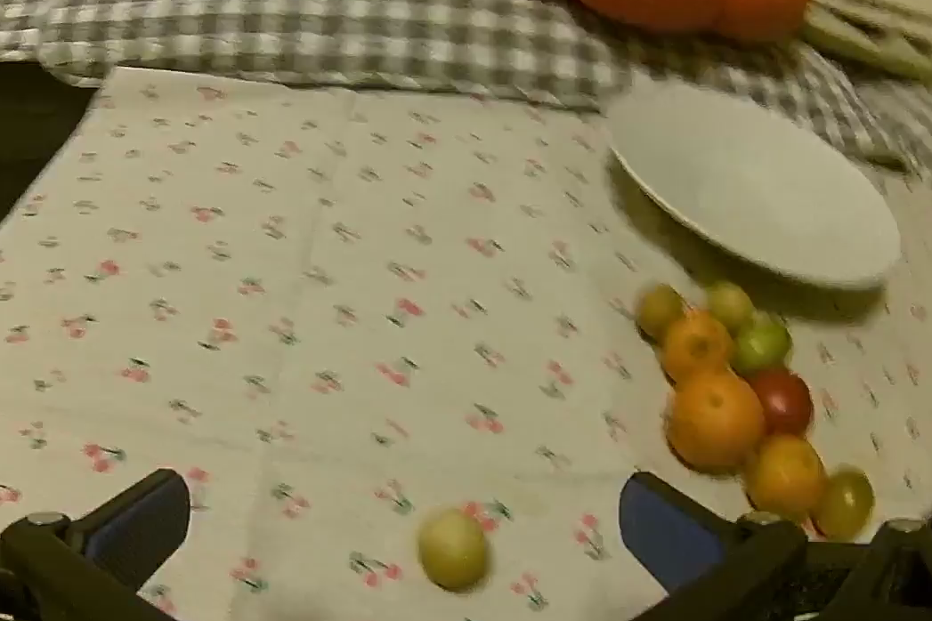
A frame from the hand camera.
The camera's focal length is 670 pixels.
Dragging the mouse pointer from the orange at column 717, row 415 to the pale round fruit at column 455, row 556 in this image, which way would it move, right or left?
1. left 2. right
1
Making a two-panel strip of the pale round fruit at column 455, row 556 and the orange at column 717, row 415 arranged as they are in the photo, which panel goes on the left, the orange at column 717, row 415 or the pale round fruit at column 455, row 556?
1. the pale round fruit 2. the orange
1
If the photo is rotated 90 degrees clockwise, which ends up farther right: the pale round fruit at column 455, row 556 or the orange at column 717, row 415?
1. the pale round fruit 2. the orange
2
